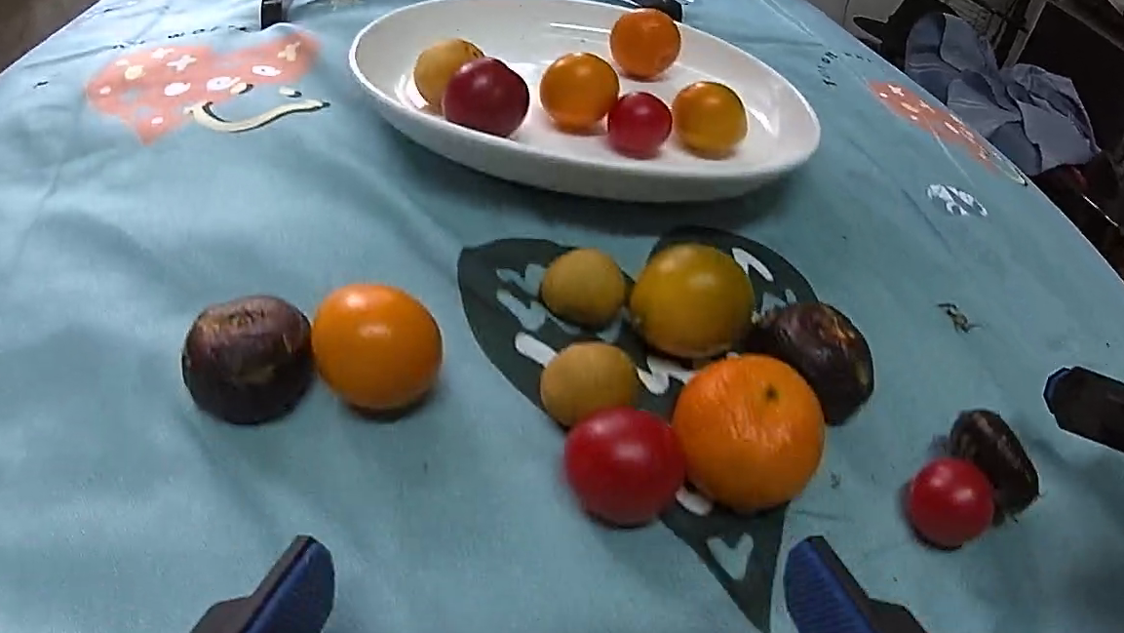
[request] When the white plate at (x=526, y=34) is moved to the orange at (x=749, y=421), does it go right or left in the photo?
[reply] Right
[request] If someone dragged the red tomato at (x=624, y=461) to the white plate at (x=526, y=34), would that drag bring the object closer to the camera or farther from it?
[reply] Farther
[request] To end up at the orange at (x=749, y=421), does the white plate at (x=526, y=34) have to move farther from the camera or closer to it?
[reply] Closer
[request] Is a gripper opening of 0.01 m wide enough to fit around the red tomato at (x=624, y=461)? (yes/no)
[reply] No
[request] Which way does the white plate at (x=526, y=34) have to go in the picture to reach the red tomato at (x=624, y=461)? Up or down?
[reply] Down
